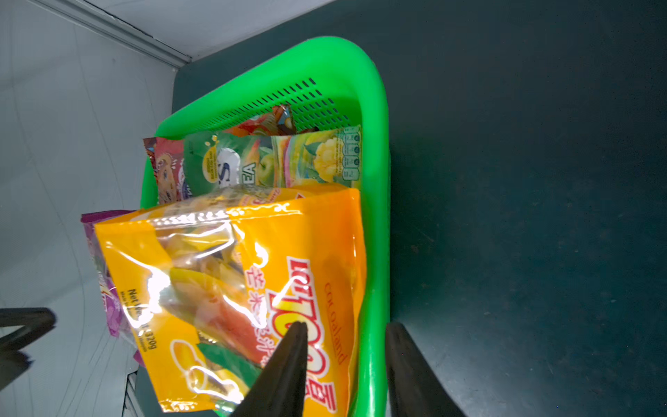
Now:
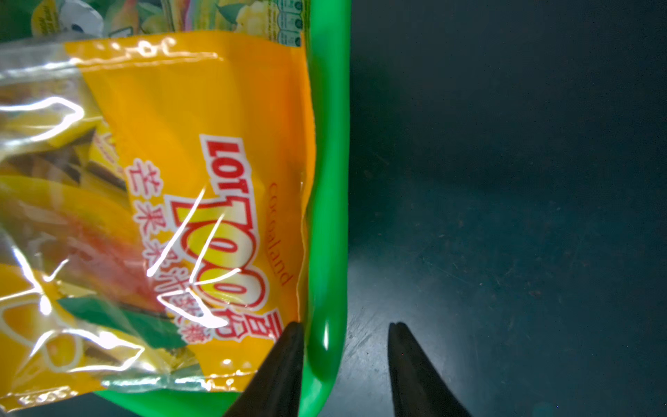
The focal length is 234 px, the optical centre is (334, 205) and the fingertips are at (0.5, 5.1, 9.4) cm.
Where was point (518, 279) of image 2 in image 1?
[574, 371]
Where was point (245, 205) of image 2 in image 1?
[311, 304]
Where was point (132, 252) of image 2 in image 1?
[245, 322]
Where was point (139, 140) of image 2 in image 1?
[254, 257]
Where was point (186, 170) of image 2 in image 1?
[278, 275]
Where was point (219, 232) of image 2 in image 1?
[294, 319]
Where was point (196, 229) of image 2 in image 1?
[280, 314]
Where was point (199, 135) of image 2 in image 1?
[286, 256]
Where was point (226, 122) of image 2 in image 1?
[301, 249]
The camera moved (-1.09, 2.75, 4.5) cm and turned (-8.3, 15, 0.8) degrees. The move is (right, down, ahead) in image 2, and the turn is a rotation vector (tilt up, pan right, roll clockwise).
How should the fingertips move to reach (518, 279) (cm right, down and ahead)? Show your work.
Same point in image 1: (574, 371)
Lens distortion: small
With the camera's turn undone = (574, 371) rotated by (8.3, -15, -0.8) degrees = (463, 298)
Parallax in x = 463 − 518 = -55 px
Pixels from centre = 463 − 334 = 129 px
Depth = (focal length × move right − pixels from centre × move ahead) ÷ parallax = (234 × (-1.09) − 129 × 4.5) ÷ (-55) = (-255.06 − 580.5) ÷ (-55) = -835.56 ÷ (-55) = 15.2 cm
Right of the camera ≈ 12.0 cm
Down from the camera ≈ 4.5 cm
Offset = (right, down, depth) − fingertips = (12.0, 4.5, 15.2) − (0.5, 5.1, 9.4) = (11.5, -0.6, 5.8) cm
Would closing now pinch that exact spot? no
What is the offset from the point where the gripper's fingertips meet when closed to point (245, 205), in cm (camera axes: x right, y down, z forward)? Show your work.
Same point in image 1: (311, 304)
Lens distortion: small, but non-square pixels can throw off triangulation
Estimated depth ≈ 9.2 cm
Right of the camera = (x − centre x) × depth ÷ focal length = (245 − 334) × 9.2 ÷ 234 = -3.5 cm
Down from the camera = (y − centre y) × depth ÷ focal length = (205 − 205) × 9.2 ÷ 234 = 0.0 cm
Offset = (right, down, depth) − fingertips = (-3.5, 0.0, 9.2) − (0.5, 5.1, 9.4) = (-4.0, -5.1, -0.2) cm
Would closing now pinch that exact spot? no
